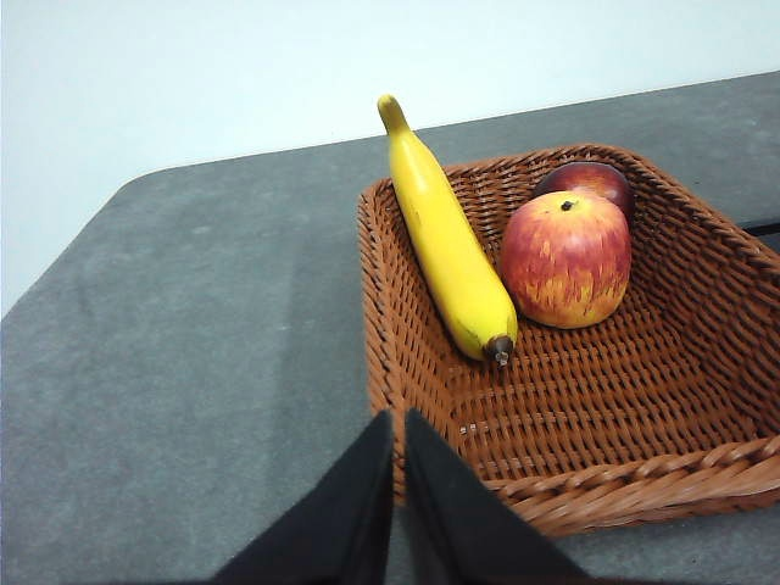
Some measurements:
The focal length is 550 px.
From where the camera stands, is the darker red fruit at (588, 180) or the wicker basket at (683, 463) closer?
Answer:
wicker basket
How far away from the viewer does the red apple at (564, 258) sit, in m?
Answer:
0.281
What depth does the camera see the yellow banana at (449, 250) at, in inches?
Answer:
12.7
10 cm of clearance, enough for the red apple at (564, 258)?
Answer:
yes
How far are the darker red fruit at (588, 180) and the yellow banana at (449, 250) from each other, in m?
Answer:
0.094
